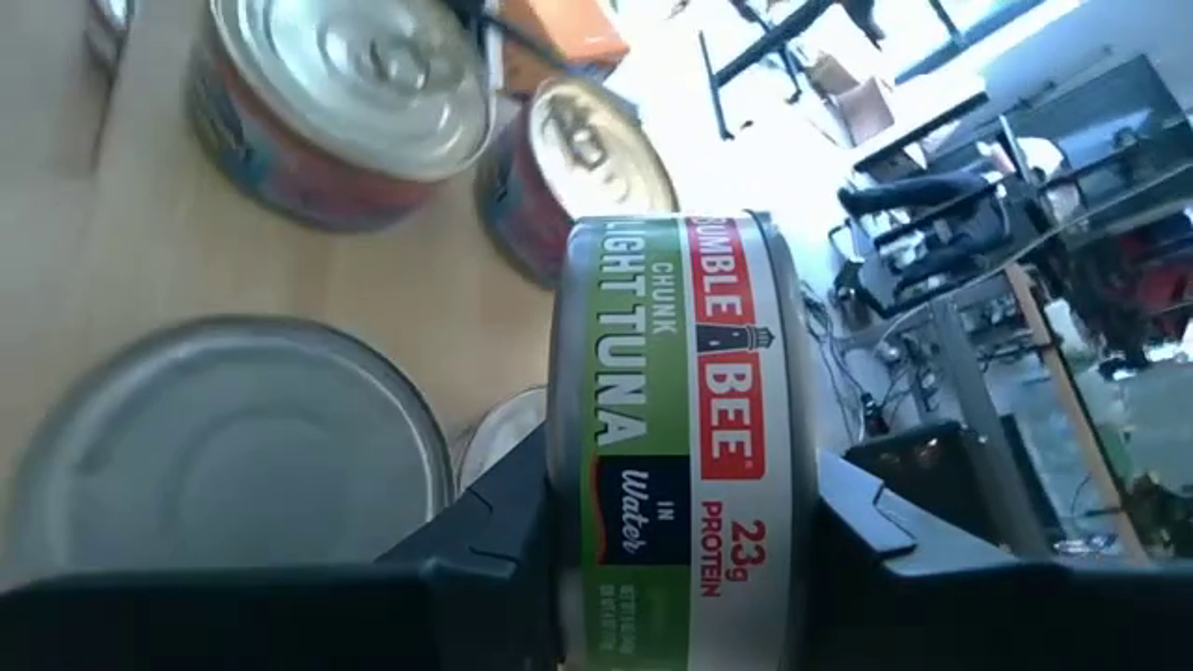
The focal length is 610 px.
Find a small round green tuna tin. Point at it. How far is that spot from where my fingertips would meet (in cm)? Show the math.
Where the fingertips would meet: at (666, 440), depth ~ 10.9 cm
Small round green tuna tin: at (681, 438), depth ~ 7.5 cm
Forward = object depth - fingertip depth = 7.5 - 10.9 = -3.4 cm
Right of the fingertips ~ -0.1 cm
Down from the fingertips ~ -0.6 cm
Distance = sqrt(forward**2 + right**2 + down**2) = sqrt((-3.4)**2 + (-0.1)**2 + (-0.6)**2) = 3.5 cm
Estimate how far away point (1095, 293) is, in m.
2.81
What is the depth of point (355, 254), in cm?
20.4
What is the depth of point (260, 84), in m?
0.16
